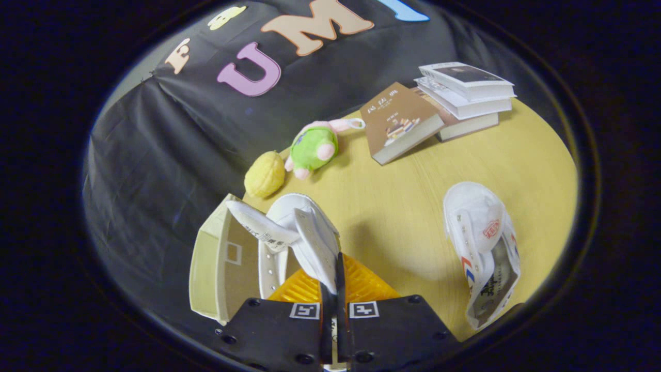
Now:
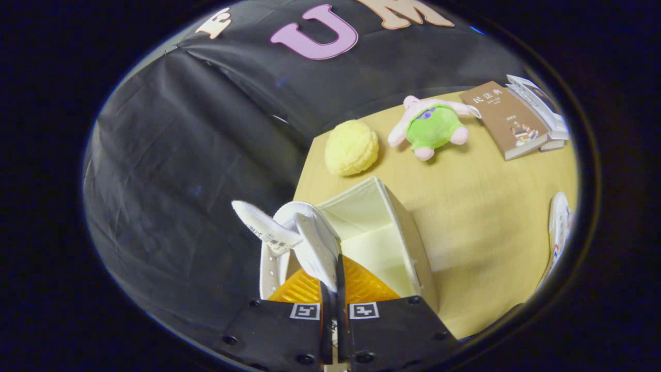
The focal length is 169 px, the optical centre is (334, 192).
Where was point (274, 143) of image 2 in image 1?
[224, 173]
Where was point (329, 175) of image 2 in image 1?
[254, 198]
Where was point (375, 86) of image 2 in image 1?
[301, 115]
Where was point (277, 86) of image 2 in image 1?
[225, 122]
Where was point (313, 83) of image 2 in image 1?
[252, 118]
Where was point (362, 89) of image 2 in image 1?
[290, 119]
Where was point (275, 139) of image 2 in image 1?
[225, 169]
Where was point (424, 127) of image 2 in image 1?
[297, 151]
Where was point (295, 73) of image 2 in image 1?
[237, 110]
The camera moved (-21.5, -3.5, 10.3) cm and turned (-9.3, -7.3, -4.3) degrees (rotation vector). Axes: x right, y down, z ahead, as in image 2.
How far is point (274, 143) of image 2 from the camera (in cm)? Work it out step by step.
In image 1: (224, 173)
Lens distortion: too large to triangulate
Depth: about 74.4 cm
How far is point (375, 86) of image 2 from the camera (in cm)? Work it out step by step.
In image 1: (301, 115)
Lens distortion: too large to triangulate
Depth: about 58.8 cm
